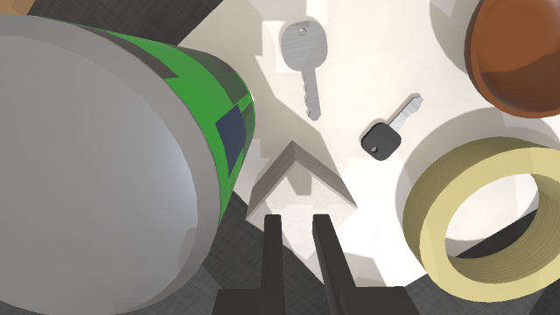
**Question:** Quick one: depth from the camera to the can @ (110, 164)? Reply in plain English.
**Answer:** Along the camera's viewing axis, the can @ (110, 164) is 5.6 centimetres out.

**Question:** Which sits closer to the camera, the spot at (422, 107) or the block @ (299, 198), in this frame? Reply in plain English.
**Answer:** Looking at the spot at (422, 107) and the block @ (299, 198), what sits nearer the lens is the block @ (299, 198).

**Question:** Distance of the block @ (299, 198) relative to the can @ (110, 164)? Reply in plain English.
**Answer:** The real-world distance between the can @ (110, 164) and the block @ (299, 198) is approximately 9.3 centimetres.

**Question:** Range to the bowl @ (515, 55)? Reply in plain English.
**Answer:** The range from the camera to the bowl @ (515, 55) is 14.9 centimetres.

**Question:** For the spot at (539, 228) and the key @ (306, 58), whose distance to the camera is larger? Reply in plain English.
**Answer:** Out of the spot at (539, 228) and the key @ (306, 58), the one further from the camera is the spot at (539, 228).

